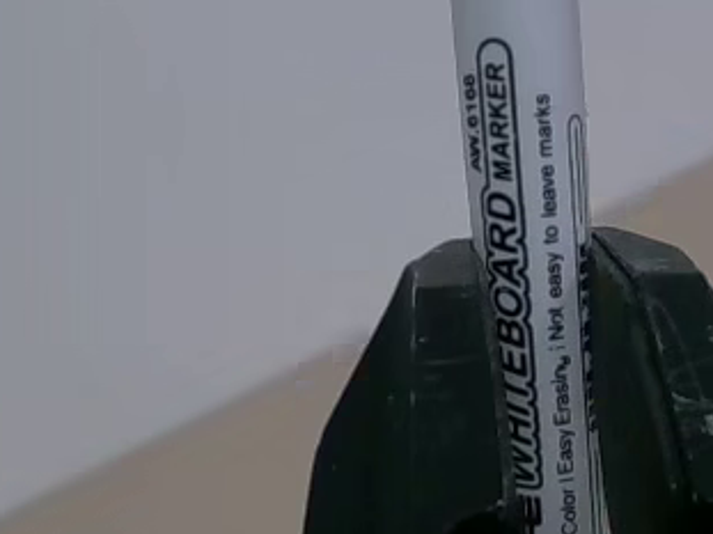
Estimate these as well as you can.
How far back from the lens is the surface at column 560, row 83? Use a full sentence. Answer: The estimated depth of the surface at column 560, row 83 from the camera is 8.8 centimetres.
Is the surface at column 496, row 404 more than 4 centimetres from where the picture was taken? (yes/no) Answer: yes
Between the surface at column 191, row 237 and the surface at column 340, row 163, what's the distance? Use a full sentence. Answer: The actual distance between the surface at column 191, row 237 and the surface at column 340, row 163 is close to 10.3 centimetres.
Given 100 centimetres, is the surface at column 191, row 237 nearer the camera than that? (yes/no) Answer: yes
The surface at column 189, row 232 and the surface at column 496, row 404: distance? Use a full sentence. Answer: Taking depth into account, the surface at column 189, row 232 and the surface at column 496, row 404 are 51.1 centimetres apart.
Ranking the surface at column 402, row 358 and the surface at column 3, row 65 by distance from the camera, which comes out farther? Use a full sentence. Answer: Comparing how far the surface at column 402, row 358 and the surface at column 3, row 65 are from the camera, the farther is the surface at column 3, row 65.
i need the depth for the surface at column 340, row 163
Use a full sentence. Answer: In camera coordinates, the surface at column 340, row 163 has a depth of 58.4 centimetres.
